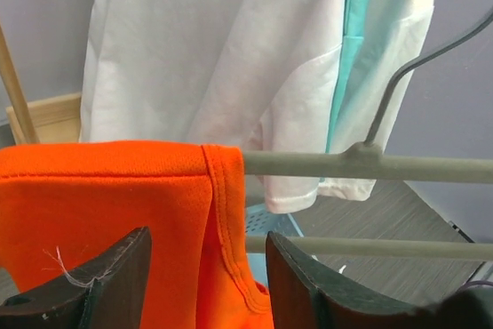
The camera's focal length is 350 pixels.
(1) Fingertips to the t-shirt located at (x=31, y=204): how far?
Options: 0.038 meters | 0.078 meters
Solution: 0.078 meters
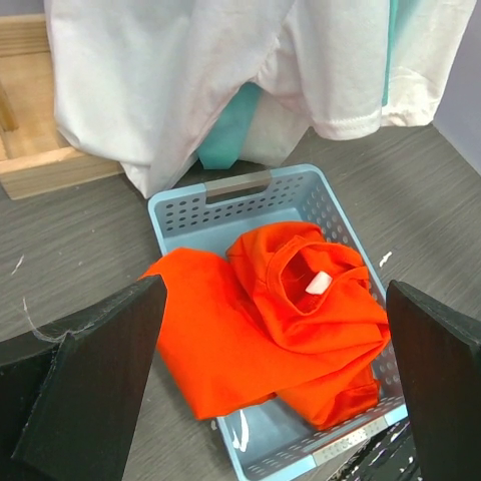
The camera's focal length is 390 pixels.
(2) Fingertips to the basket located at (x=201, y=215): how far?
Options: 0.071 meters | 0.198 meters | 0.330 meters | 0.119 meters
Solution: 0.330 meters
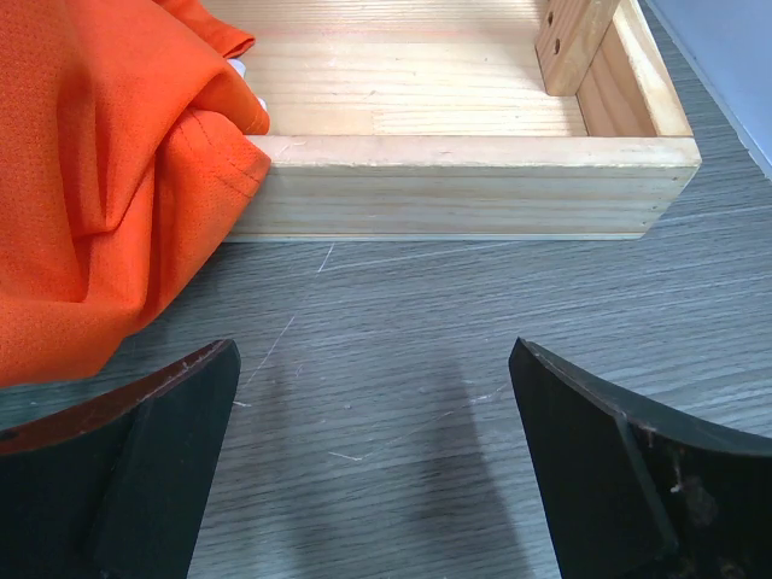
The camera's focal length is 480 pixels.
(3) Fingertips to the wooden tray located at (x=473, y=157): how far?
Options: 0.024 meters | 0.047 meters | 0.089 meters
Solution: 0.089 meters
